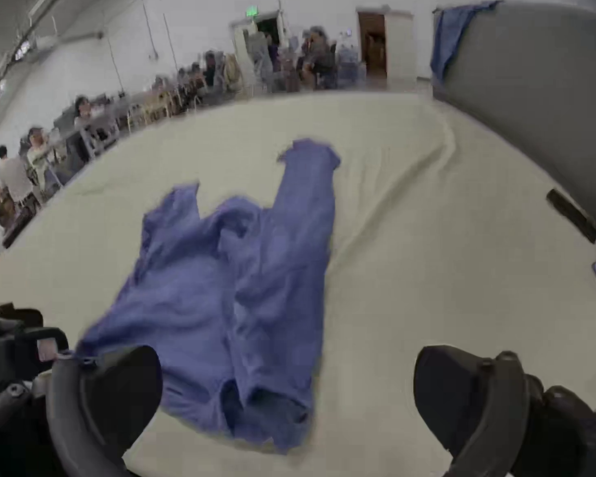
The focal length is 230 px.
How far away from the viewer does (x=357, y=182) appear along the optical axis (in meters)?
0.422

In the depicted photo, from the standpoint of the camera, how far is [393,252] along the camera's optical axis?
0.291 m

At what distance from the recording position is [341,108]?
0.880 metres

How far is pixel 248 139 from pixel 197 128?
463mm

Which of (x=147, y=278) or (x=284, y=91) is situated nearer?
(x=147, y=278)

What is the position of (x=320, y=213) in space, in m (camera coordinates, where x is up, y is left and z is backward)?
(0.036, -0.032, -0.330)

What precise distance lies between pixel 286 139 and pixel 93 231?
1.933 ft

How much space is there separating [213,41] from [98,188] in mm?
7217

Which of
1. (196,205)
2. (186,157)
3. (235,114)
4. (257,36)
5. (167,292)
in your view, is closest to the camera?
(167,292)

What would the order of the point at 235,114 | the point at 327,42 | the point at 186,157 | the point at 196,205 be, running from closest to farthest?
the point at 196,205, the point at 186,157, the point at 235,114, the point at 327,42

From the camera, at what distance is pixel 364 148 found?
21.26 inches

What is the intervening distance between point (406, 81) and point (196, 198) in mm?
7613

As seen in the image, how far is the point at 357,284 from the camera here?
262 millimetres

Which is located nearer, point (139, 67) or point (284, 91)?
point (284, 91)

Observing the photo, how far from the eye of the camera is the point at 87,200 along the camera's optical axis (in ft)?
1.900

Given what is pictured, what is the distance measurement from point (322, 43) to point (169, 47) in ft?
17.469

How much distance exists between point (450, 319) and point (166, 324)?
32.2 centimetres

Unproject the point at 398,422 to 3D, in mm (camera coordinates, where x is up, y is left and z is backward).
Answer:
(-160, -90, -150)

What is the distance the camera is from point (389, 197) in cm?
37.8

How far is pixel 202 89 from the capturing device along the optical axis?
3899mm

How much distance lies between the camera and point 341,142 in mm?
581

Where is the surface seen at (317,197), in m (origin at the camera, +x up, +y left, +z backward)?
(0.064, -0.030, -0.360)

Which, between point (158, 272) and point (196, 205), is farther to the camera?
point (196, 205)
